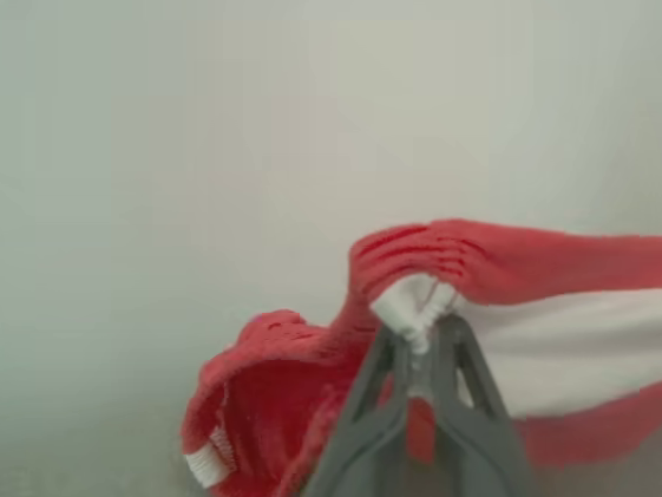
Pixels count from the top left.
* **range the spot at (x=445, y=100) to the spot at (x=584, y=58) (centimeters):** 15.3
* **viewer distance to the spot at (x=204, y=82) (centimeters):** 38.4
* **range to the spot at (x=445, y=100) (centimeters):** 46.3
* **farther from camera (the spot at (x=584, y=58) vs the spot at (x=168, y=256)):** spot at (x=584, y=58)
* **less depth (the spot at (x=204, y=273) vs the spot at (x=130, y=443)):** spot at (x=130, y=443)
